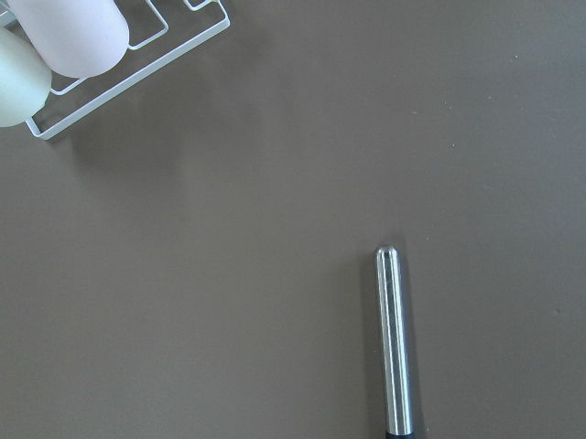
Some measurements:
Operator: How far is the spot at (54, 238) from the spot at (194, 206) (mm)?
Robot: Roughly 149 mm in a straight line.
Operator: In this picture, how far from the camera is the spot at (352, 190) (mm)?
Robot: Close to 424 mm.
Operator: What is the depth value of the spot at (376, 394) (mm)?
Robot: It's 415 mm away.
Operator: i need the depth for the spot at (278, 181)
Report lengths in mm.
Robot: 427 mm, roughly.
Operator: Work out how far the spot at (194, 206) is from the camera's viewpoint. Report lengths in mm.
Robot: 430 mm, roughly.
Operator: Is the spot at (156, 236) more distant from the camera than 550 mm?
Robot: Nope.
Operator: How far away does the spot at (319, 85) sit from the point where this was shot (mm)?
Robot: I'd estimate 429 mm.
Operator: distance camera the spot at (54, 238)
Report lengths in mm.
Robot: 436 mm, roughly.
